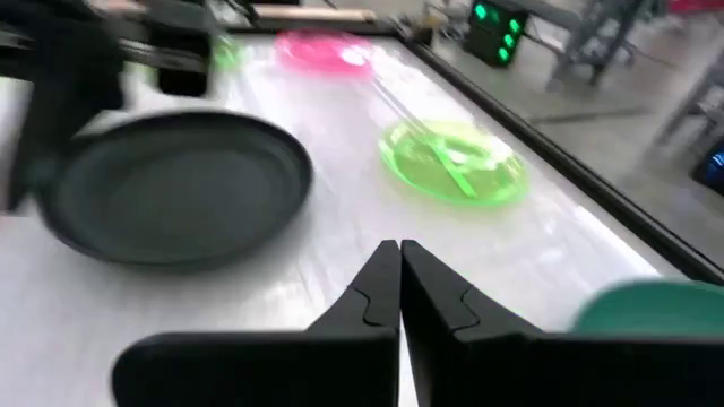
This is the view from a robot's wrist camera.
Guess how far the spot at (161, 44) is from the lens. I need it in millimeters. 181 millimeters
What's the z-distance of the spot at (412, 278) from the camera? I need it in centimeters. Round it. 8 centimeters
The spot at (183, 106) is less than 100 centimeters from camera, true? Yep
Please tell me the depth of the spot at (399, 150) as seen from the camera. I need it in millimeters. 414 millimeters
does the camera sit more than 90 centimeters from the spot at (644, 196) Yep
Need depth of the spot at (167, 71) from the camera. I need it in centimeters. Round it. 19 centimeters
